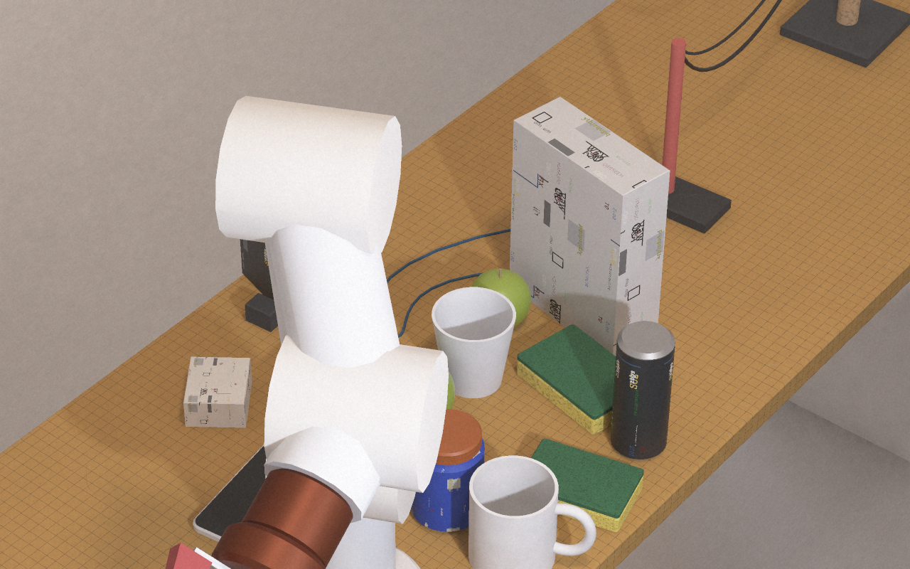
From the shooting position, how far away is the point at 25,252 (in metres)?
3.659

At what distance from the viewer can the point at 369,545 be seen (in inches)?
80.44

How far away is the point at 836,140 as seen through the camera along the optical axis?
2.688 m

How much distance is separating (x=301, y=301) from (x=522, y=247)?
2.457 ft

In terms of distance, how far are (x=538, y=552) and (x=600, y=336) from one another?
0.312 meters

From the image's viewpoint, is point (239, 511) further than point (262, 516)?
Yes

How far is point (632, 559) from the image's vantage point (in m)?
3.185

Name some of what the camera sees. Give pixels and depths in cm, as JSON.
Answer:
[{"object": "block", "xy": [261, 312], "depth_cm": 242.7}, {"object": "can", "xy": [642, 390], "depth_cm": 223.9}]

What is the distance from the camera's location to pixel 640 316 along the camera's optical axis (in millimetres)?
2395

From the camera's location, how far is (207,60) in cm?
404.4

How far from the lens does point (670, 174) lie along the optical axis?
2.573 metres

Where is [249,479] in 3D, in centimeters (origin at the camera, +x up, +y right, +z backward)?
(-18.0, -19.0, -226.8)

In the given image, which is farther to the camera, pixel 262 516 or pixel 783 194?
pixel 783 194

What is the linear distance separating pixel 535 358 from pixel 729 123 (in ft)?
1.569

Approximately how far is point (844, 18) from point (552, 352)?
0.683m

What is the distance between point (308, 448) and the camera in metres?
1.696

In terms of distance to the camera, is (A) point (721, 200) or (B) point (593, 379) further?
(A) point (721, 200)

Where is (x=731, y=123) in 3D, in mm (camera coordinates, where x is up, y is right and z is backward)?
(178, 306, -2711)
